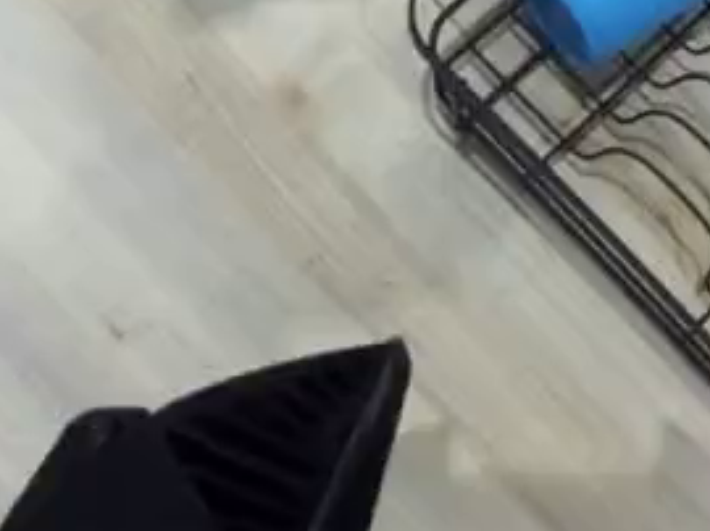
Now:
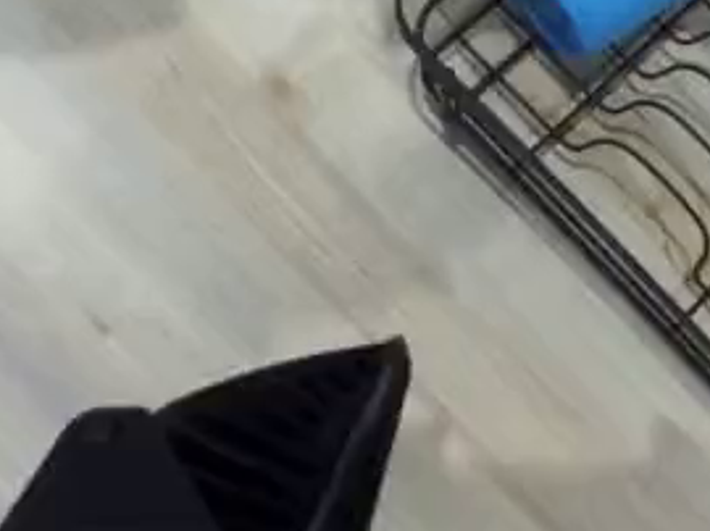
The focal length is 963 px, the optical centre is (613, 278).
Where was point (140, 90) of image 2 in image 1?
[156, 99]
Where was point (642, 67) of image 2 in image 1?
[654, 76]
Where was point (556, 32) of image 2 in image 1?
[565, 42]
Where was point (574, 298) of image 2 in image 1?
[585, 305]
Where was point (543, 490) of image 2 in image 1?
[553, 497]
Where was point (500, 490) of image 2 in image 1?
[511, 496]
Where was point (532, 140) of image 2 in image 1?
[544, 149]
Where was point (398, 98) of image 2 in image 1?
[412, 108]
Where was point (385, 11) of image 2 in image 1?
[398, 22]
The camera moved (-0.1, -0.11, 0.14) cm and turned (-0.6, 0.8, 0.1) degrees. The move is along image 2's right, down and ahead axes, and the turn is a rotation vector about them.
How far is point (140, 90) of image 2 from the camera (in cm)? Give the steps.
In image 1: (156, 99)
Lens distortion: small
With the camera's turn undone = (156, 99) rotated by (0.6, -0.8, -0.1) degrees = (138, 88)
Shift in x = 138 − 140 = -2 px, too small to triangulate
Depth ≈ 42.7 cm
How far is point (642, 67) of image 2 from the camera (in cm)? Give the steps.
In image 1: (654, 76)
Lens distortion: small
With the camera's turn undone = (654, 76) rotated by (0.6, -0.8, -0.1) degrees = (640, 65)
Shift in x = 640 − 642 = -2 px, too small to triangulate
Depth ≈ 49.1 cm
